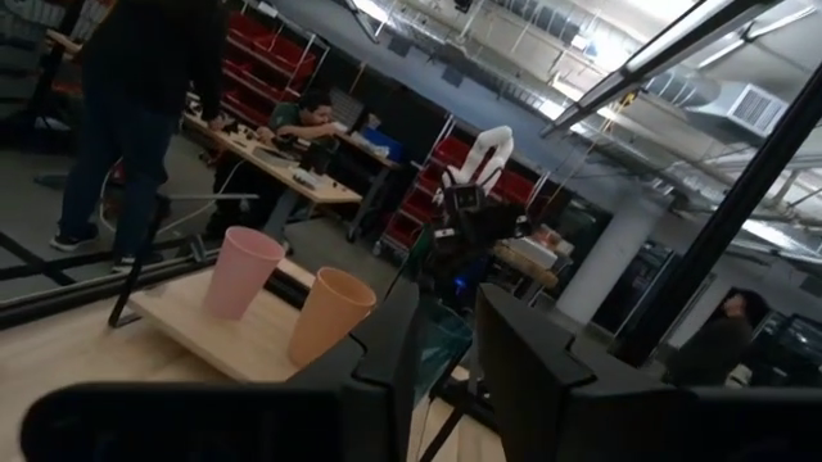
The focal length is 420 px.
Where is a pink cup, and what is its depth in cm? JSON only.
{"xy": [240, 256], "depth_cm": 53.0}
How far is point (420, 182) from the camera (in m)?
4.666
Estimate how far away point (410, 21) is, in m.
4.452
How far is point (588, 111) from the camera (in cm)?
389.2
